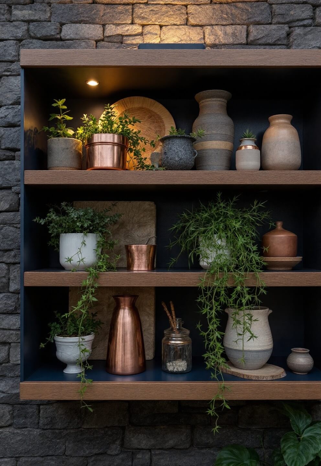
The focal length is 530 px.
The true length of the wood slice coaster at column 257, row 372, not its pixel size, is 0.23 m.
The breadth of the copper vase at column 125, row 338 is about 0.12 m.
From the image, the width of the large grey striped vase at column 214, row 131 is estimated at 0.14 m.
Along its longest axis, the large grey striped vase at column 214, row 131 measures 0.29 m.
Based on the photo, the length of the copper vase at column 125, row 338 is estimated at 0.29 m.
